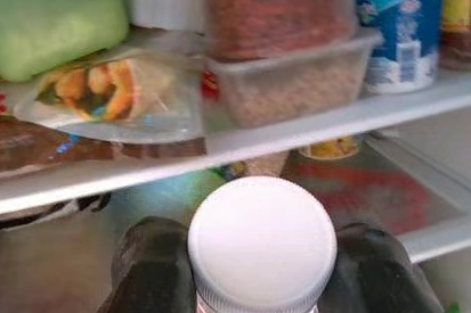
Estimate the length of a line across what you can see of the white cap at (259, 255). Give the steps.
Physical size ≈ 2.7 cm
Endpoints: (189, 255), (335, 255)
Size in the image = 335 - 189 = 146 px
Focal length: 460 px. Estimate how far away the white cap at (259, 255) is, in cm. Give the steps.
Distance = focal length * physical size / size in the image = 460 * 2.7 / 146 = 8.5 cm
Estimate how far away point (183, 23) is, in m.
0.36
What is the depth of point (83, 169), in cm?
29.7
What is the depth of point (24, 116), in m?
0.29
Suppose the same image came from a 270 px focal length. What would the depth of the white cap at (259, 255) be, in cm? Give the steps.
Distance = focal length * physical size / size in the image = 270 * 2.7 / 146 = 5.0 cm
